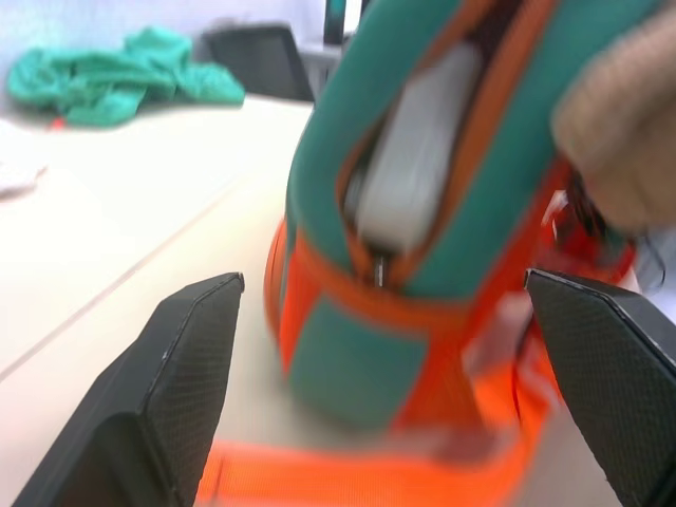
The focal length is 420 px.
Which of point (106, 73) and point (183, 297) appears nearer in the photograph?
point (183, 297)

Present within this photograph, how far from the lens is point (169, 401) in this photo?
0.201 feet

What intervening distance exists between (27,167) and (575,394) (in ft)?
1.771

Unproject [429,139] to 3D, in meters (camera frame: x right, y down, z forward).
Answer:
(0.028, -0.035, 0.126)

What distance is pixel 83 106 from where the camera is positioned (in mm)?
616

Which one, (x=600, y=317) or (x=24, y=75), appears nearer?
(x=600, y=317)

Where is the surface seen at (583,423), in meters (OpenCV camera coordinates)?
(0.046, 0.031, 0.077)

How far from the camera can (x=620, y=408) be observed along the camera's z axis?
6.7cm

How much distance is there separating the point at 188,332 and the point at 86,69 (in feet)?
2.389

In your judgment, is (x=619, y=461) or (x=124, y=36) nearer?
(x=619, y=461)

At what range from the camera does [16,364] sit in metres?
0.263

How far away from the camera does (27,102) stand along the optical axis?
2.035 ft

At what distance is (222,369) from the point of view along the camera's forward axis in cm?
8.6

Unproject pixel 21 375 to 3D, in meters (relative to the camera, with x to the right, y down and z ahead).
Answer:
(-0.196, 0.075, 0.257)

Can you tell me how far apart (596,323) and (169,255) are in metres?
0.358

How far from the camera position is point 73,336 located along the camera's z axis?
28.6cm

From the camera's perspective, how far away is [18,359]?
26.7 centimetres

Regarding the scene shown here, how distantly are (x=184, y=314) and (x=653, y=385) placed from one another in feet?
0.242

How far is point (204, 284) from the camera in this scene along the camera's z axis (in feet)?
0.282

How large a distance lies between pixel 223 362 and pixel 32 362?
9.92 inches
